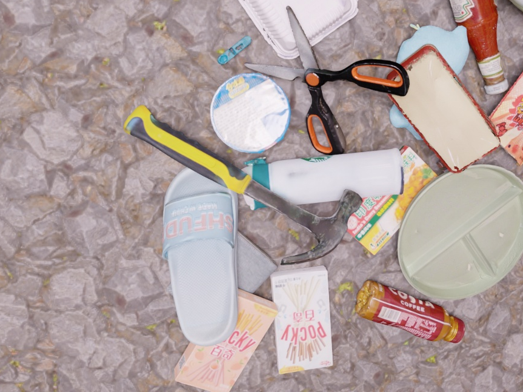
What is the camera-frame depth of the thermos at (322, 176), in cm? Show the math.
Edge pixels: (242, 169), (401, 157)
True size across the view ≈ 22.4 cm
Size in pixels = √((401 − 242)² + (169 − 157)²) = 159 px
Focal length ≈ 560 px
Distance = focal length × true size ÷ size in pixels = 560 × 22.4 ÷ 159 = 78.9 cm
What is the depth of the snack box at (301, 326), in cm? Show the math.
Edge pixels: (297, 269), (306, 370)
True size across the view ≈ 15.4 cm
Size in pixels = √((306 − 297)² + (370 − 269)²) = 101 px
Distance = focal length × true size ÷ size in pixels = 560 × 15.4 ÷ 101 = 85.4 cm
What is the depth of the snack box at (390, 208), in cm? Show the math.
Edge pixels: (421, 159), (359, 243)
True size across the view ≈ 15.8 cm
Size in pixels = √((421 − 359)² + (243 − 159)²) = 104 px
Distance = focal length × true size ÷ size in pixels = 560 × 15.8 ÷ 104 = 85.1 cm
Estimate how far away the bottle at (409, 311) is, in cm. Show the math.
Edge pixels: (357, 294), (463, 335)
True size across the view ≈ 17.8 cm
Size in pixels = √((463 − 357)² + (335 − 294)²) = 114 px
Distance = focal length × true size ÷ size in pixels = 560 × 17.8 ÷ 114 = 87.4 cm
